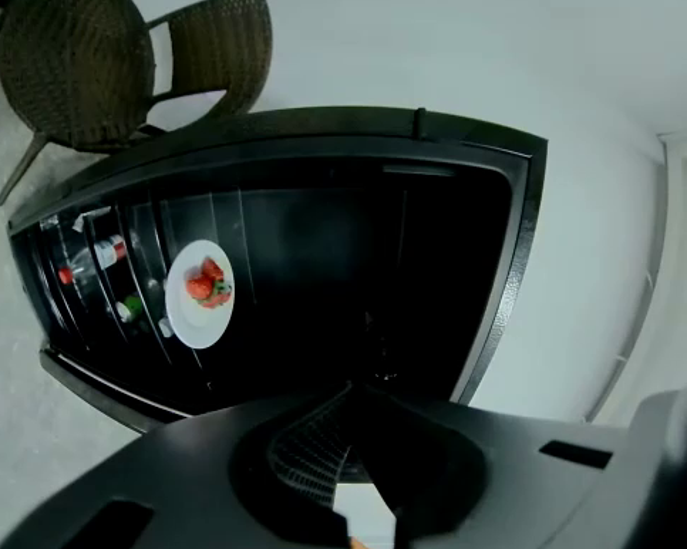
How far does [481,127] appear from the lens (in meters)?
0.120

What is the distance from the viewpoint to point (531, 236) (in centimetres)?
14.8

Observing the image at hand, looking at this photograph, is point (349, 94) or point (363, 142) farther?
point (349, 94)

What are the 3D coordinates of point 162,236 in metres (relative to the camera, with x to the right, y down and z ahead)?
(-0.217, -0.046, 0.214)

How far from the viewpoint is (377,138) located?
13.0cm

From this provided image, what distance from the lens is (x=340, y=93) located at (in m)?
0.444

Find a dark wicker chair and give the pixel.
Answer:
[125,39]

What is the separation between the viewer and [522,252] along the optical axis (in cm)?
15.3

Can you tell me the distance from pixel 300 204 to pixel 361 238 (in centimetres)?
14.9

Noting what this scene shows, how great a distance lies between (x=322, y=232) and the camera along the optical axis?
45.8cm

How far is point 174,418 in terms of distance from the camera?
10.06 inches

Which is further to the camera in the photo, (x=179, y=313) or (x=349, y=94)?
(x=349, y=94)

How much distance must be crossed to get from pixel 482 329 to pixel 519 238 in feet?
0.304

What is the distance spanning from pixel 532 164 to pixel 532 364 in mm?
1206

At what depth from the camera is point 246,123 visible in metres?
0.127

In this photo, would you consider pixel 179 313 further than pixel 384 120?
Yes

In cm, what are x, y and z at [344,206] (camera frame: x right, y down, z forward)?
(0.3, -14.2, 44.0)

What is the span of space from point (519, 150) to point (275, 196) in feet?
1.360

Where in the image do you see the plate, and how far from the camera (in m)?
(201, 293), 0.257 m
